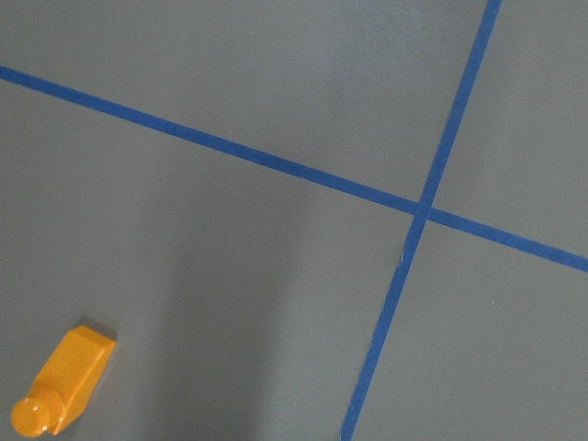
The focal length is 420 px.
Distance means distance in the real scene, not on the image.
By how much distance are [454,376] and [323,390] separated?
100mm

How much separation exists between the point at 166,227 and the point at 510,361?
0.283 m

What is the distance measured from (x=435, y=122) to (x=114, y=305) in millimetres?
285

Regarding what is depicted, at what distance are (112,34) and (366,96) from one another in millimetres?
202

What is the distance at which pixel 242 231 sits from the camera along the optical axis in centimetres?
32.8

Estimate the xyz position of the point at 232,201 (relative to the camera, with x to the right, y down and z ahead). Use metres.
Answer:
(-0.048, -0.014, 0.328)

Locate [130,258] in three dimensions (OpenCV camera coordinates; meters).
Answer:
(-0.128, 0.031, 0.331)

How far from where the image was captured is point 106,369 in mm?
334

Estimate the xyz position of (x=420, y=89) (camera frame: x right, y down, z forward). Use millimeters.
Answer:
(95, -99, 323)

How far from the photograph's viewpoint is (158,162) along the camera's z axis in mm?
329

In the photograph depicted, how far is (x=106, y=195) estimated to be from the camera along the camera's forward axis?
331 millimetres

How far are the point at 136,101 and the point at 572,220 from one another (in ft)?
1.136

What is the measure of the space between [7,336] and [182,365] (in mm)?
142

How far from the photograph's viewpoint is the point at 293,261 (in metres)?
0.328

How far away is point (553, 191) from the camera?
12.65 inches

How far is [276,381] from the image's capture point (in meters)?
0.329

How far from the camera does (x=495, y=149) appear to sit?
0.322 m

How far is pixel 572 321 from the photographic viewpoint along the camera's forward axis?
1.058ft
